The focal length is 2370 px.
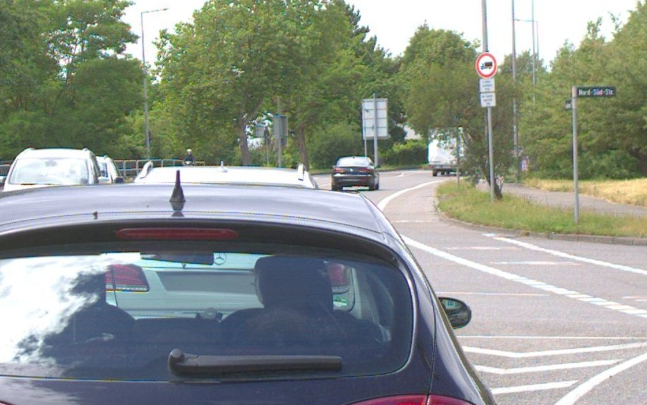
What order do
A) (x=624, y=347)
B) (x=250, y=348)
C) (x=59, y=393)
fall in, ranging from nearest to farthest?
(x=59, y=393)
(x=250, y=348)
(x=624, y=347)

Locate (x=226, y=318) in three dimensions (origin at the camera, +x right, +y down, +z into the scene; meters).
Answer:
(-0.23, 0.27, 5.56)

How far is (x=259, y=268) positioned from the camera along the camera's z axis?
5.61 meters

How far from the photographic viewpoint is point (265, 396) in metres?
5.30

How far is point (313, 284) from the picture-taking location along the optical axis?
5.62 meters

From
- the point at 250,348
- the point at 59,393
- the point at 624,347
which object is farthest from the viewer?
the point at 624,347

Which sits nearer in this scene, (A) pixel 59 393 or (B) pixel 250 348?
(A) pixel 59 393

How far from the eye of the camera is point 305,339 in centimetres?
599

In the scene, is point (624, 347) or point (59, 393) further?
point (624, 347)

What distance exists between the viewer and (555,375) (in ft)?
56.5

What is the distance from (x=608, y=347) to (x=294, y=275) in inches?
564

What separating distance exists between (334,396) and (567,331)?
16198mm

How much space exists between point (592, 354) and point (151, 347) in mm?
13391

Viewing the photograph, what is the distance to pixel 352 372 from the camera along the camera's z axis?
5.71 m

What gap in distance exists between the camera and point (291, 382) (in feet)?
19.2

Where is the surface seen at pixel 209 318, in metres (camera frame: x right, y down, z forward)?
(-0.26, 0.27, 5.47)

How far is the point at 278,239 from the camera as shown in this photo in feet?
18.3

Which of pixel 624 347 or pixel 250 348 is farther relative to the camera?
pixel 624 347

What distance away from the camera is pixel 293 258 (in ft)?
18.3

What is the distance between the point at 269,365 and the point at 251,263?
0.77 meters

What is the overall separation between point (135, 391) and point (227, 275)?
0.49 meters

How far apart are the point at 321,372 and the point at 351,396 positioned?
1.61 ft

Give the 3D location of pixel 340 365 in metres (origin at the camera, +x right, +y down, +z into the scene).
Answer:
(0.04, 0.40, 5.96)
